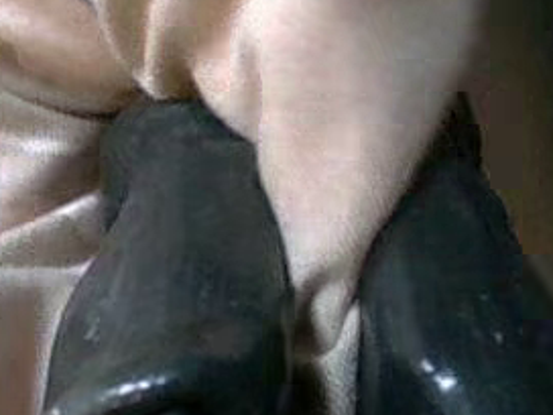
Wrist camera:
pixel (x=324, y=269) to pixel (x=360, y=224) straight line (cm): 0.4
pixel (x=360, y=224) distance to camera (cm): 5.8
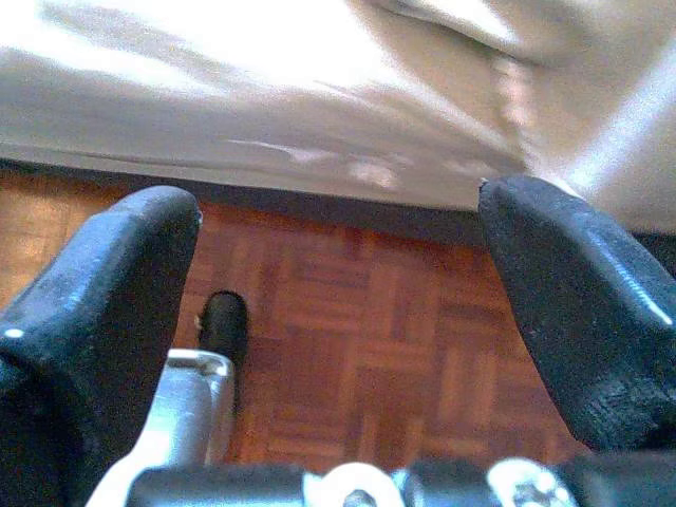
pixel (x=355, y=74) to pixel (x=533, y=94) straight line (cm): 10.3
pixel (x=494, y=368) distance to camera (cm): 70.8
